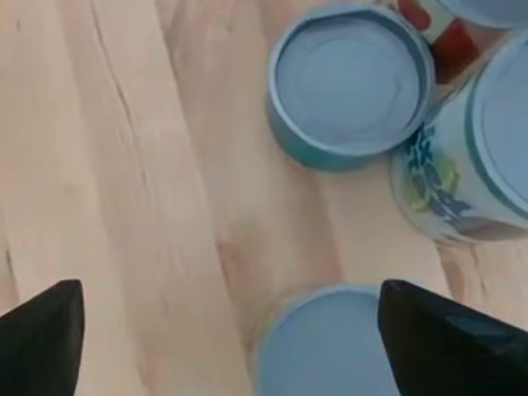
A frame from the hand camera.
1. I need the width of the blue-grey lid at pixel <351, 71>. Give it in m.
0.064 m
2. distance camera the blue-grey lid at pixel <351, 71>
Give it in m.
0.220 m
